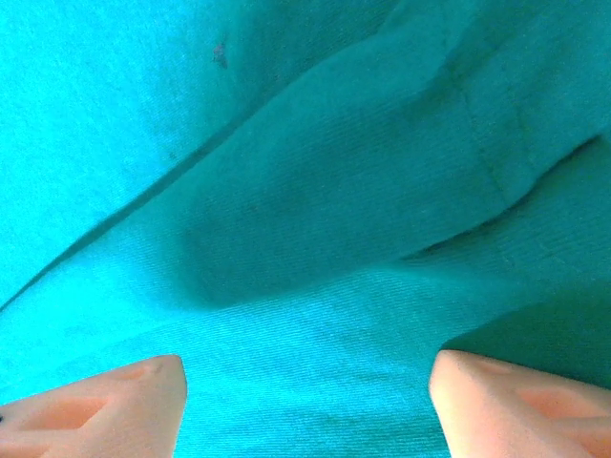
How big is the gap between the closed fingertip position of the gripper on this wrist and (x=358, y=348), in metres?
0.01

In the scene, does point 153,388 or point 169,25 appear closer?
point 153,388

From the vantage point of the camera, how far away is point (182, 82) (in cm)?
10.3

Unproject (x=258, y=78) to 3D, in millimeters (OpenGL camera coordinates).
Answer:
(-13, 39, -97)

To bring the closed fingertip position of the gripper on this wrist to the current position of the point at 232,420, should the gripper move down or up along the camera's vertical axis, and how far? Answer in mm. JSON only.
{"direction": "down", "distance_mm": 25}

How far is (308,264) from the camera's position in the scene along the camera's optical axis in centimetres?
9.4

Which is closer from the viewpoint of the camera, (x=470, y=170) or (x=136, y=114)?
(x=470, y=170)

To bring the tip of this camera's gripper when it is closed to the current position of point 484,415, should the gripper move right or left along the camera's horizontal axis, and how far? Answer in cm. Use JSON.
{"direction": "right", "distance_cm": 3.3}

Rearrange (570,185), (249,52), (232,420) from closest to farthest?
(570,185)
(249,52)
(232,420)

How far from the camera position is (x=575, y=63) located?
7.1cm

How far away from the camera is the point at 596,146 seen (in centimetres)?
7.4

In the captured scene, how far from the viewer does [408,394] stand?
0.322 feet

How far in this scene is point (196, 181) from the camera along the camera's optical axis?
0.10 meters

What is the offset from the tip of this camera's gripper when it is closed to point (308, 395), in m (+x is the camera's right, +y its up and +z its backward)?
(-0.001, -0.012, -0.013)

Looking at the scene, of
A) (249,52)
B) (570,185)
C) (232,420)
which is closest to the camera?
(570,185)

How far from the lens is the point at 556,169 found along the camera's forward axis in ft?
0.25

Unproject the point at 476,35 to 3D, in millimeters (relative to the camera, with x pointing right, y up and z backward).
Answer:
(34, 39, -75)

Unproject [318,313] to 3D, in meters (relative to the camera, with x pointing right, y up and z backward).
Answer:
(0.003, -0.022, -0.099)

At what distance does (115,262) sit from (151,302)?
0.055 feet

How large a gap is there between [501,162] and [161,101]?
3.55 inches

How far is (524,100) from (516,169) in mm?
14

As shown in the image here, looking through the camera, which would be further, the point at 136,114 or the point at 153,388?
the point at 136,114

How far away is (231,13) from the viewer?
3.65 inches

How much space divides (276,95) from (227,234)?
0.123 feet

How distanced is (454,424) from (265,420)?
0.189ft

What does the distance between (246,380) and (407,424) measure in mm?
47

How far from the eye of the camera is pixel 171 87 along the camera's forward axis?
104mm
